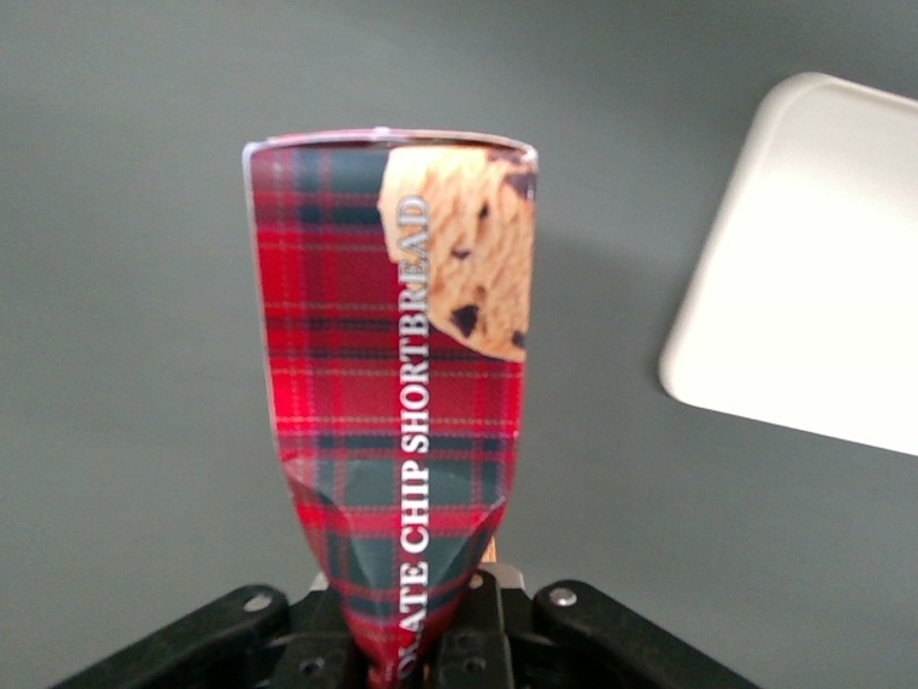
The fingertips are three hundred sixteen millimetres off the table.
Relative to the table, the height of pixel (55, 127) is zero millimetres.
